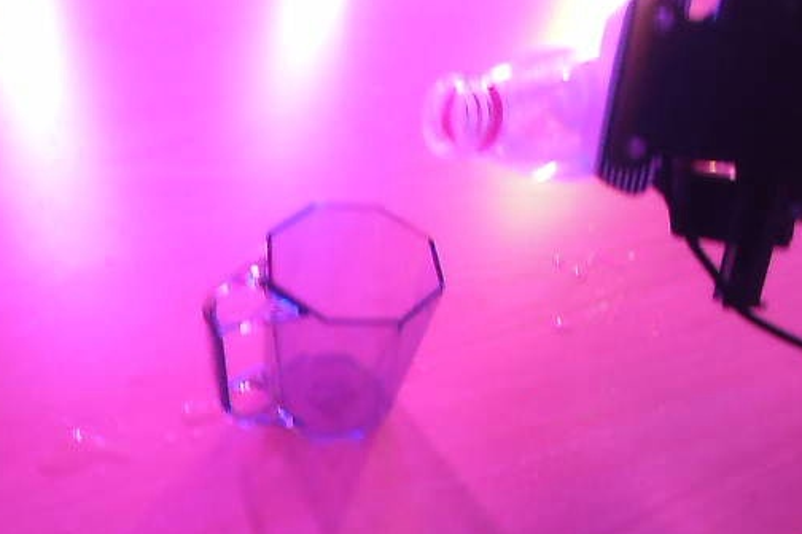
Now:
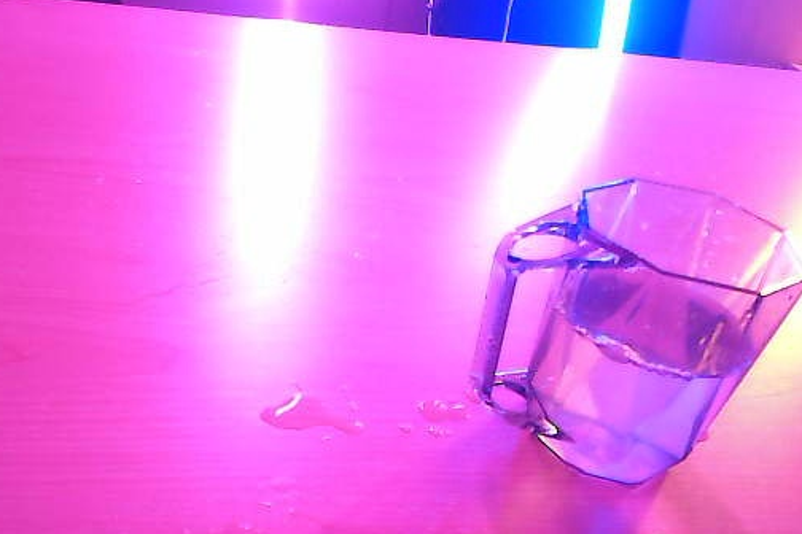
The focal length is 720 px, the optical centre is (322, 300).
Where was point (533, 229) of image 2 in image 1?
[231, 277]
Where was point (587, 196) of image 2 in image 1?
[272, 242]
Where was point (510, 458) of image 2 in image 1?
[260, 442]
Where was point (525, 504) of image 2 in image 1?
[273, 483]
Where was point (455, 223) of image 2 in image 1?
[198, 197]
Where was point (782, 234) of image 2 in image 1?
[425, 239]
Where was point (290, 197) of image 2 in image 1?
[30, 202]
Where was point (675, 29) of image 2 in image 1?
out of view
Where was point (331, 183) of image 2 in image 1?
[71, 173]
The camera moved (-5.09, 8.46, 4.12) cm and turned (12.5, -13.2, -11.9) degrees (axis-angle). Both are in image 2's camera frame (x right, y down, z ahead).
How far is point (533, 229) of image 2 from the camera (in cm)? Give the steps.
Match in image 1: (231, 277)
Lens distortion: small
Corrected for the turn = (231, 277) rotated by (-12.5, 13.2, 11.9) degrees = (387, 434)
Shift in y = 434 - 229 = 205 px
Pixels from centre = 434 - 300 = 134 px
Depth = (focal length · move down - pixels from centre · move ahead) / shift = (720 · 8.46 - 134 · 4.12) / 205 = (6091.2 - 552.08) / 205 = 5539.12 / 205 = 27.0 cm
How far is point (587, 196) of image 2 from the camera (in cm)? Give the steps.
Match in image 1: (272, 242)
Lens distortion: small
Corrected for the turn = (272, 242) rotated by (-12.5, 13.2, 11.9) degrees = (435, 408)
Shift in y = 408 - 196 = 212 px
Pixels from centre = 408 - 300 = 108 px
Depth = (focal length · move down - pixels from centre · move ahead) / shift = (720 · 8.46 - 108 · 4.12) / 212 = (6091.2 - 444.96) / 212 = 5646.24 / 212 = 26.6 cm
